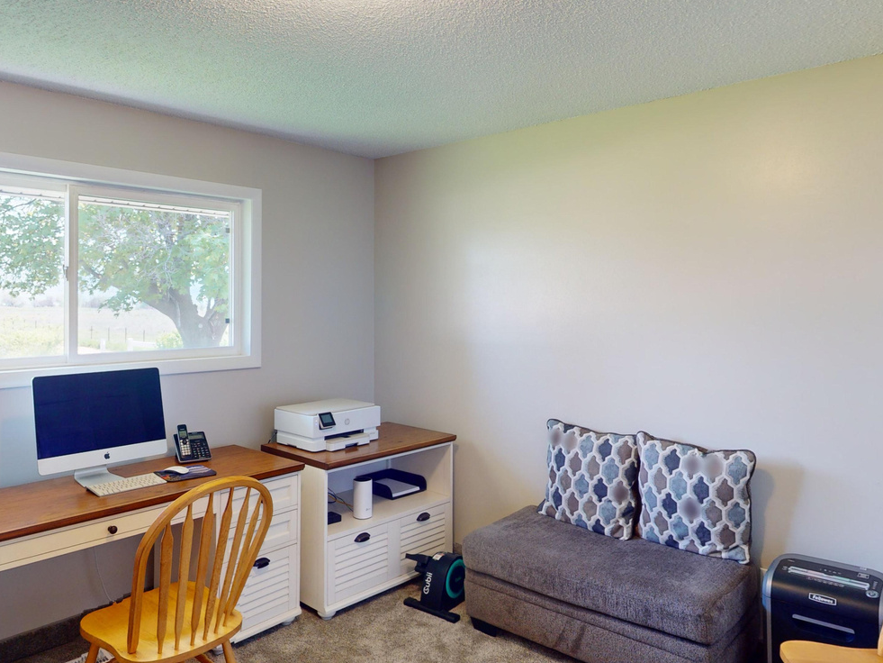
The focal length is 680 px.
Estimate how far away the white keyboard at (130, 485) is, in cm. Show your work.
Opposite edges: (89, 491), (161, 477)
Real size ≈ 29.9 cm
Apparent size = sqrt((161 - 89)^2 + (491 - 477)^2) = 73 px
Depth = focal length * real size / apparent size = 680 * 29.9 / 73 = 278.5 cm
